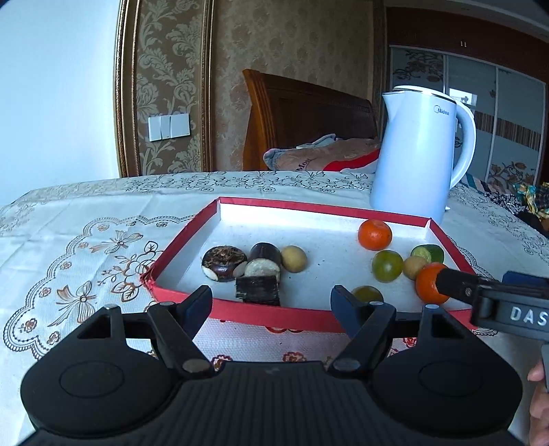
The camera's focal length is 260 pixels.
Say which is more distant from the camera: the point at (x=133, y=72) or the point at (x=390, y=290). the point at (x=133, y=72)
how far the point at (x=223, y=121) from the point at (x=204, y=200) 81.4 centimetres
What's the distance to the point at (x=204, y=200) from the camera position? 43.2 centimetres
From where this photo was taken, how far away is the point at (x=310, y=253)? 29.9 centimetres
